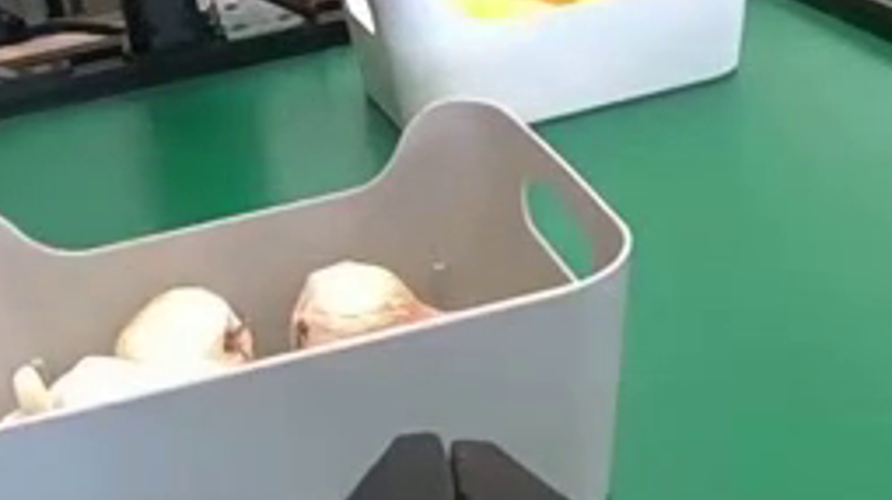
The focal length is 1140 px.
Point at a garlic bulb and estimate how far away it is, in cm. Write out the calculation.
Pixel: (187, 330)
Endpoints: (132, 323), (247, 328)
Span in pixels = √((247 − 132)² + (328 − 323)²) = 115 px
True span ≈ 3.6 cm
Depth = focal length × true span / span in pixels = 1140 × 3.6 / 115 = 35.7 cm
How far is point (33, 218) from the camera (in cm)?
56.3
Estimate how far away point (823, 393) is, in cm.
34.3
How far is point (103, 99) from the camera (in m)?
0.71
